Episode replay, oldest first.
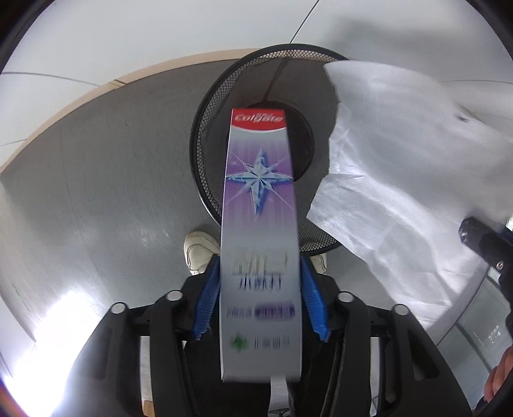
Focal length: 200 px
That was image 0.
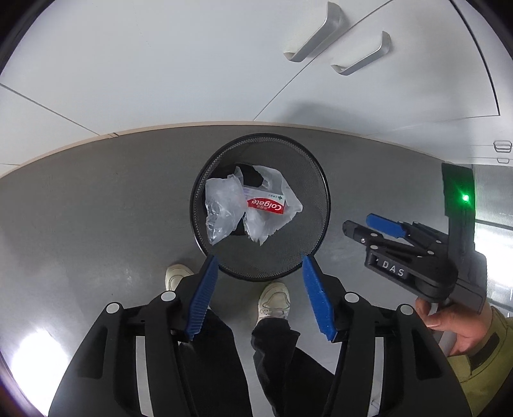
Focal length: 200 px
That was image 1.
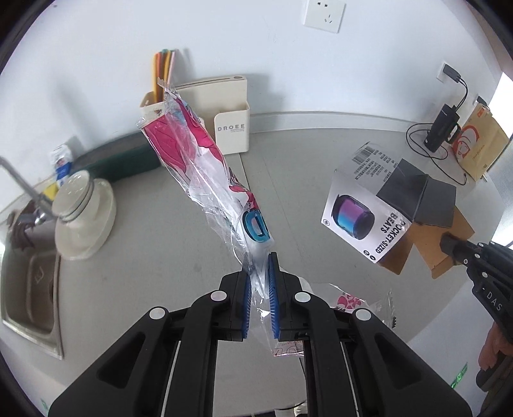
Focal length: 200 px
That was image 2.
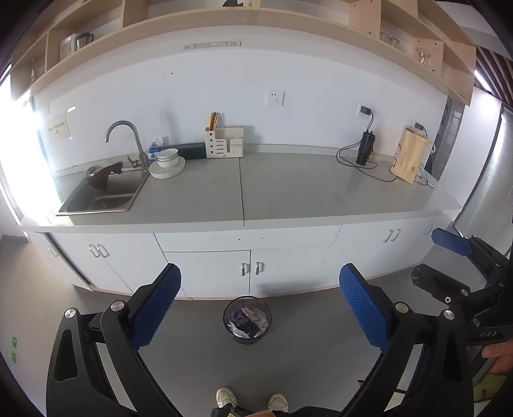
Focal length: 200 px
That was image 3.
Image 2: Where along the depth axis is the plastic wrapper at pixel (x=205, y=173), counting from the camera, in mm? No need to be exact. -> ~98 millimetres
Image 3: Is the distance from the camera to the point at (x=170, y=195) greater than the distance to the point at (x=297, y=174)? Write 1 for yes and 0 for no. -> 0
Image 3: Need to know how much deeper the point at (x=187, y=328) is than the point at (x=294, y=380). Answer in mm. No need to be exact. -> ~216 millimetres
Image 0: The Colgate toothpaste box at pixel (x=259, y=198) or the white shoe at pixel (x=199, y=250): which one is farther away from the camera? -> the white shoe
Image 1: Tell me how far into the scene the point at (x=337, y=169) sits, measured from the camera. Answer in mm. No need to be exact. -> ~609 millimetres
